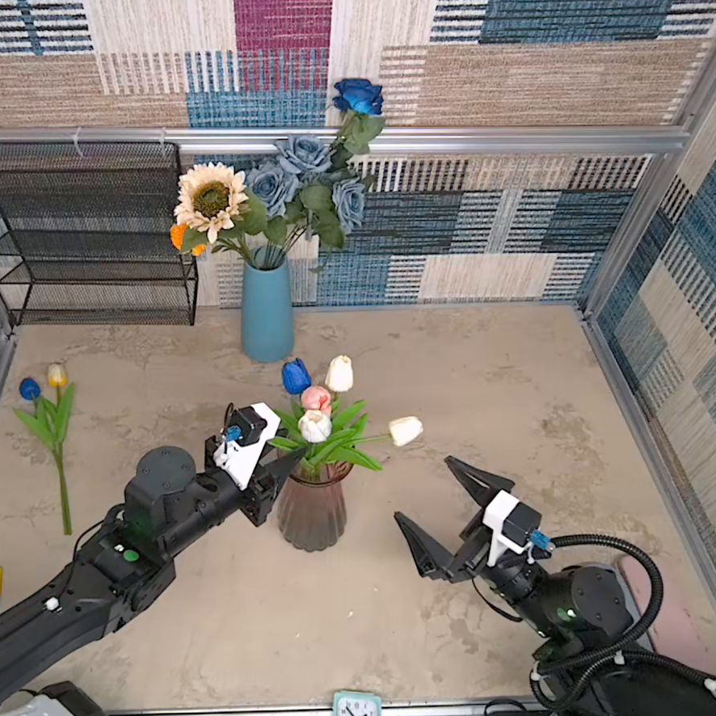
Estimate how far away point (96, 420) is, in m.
1.074
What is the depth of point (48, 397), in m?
1.093
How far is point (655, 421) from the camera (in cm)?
109.7
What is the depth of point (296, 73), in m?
0.913
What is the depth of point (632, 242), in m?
1.145
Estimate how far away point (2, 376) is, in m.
1.151
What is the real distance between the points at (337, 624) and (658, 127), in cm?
93.0
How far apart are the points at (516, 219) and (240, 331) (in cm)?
55.5
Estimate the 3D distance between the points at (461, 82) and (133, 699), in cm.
99.0
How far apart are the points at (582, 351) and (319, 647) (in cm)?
75.8
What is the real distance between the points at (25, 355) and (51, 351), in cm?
4.9
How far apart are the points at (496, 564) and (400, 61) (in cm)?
71.0
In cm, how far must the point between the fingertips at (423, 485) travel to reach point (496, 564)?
11.5
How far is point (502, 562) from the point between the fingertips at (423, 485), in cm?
11.8
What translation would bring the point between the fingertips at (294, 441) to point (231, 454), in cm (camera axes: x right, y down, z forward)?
-6.9, 0.0, -11.5
